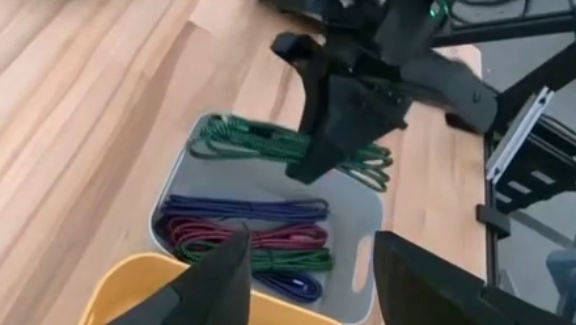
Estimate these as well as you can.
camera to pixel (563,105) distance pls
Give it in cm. Pixel (563,105) sits about 277.6 cm away.
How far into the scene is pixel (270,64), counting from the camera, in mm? Its depth is about 549 mm.
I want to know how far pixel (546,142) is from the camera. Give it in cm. Somewhere near 72.3 cm.
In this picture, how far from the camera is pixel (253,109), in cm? Around 50.1 cm.
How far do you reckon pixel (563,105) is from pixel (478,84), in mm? Best guess: 3051 mm.
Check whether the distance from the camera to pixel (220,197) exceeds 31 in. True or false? False
